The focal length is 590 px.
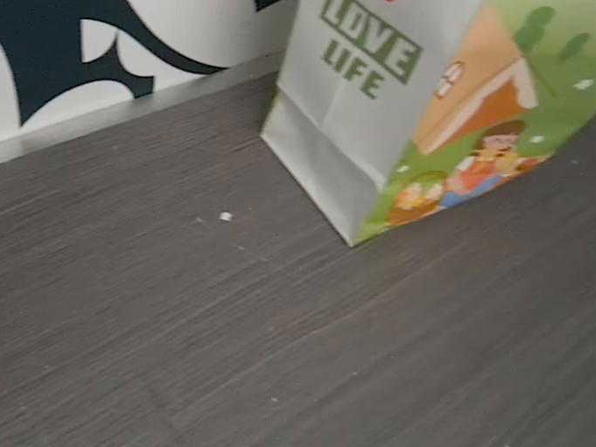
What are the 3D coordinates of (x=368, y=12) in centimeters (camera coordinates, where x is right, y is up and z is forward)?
(3.7, 11.4, 34.7)

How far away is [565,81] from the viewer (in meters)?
0.368

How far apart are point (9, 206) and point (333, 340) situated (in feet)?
0.737

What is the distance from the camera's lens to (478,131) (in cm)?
38.6

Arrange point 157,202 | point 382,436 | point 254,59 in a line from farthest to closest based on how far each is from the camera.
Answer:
point 254,59 > point 157,202 > point 382,436

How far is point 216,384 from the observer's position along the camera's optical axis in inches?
13.49

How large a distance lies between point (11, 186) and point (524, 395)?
0.348 meters

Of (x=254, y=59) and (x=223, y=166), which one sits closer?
(x=223, y=166)

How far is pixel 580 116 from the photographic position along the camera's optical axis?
41.5 cm

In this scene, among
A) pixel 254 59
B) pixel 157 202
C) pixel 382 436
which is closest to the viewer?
pixel 382 436

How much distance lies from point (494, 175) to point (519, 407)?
0.452 ft

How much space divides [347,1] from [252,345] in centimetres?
20.0

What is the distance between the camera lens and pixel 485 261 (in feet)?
1.497

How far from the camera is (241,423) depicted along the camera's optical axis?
335 mm

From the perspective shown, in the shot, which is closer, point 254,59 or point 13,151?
point 13,151

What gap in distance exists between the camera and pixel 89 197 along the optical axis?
0.387 m

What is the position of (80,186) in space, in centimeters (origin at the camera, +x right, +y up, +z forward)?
(-15.3, 2.5, 38.9)

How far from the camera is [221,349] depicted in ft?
1.167

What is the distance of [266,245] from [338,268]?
50 millimetres

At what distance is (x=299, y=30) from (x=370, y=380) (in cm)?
21.1

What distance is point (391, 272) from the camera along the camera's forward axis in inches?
16.80

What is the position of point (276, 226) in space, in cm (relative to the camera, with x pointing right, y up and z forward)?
(-1.9, -0.1, 42.0)

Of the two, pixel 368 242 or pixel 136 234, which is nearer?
pixel 136 234
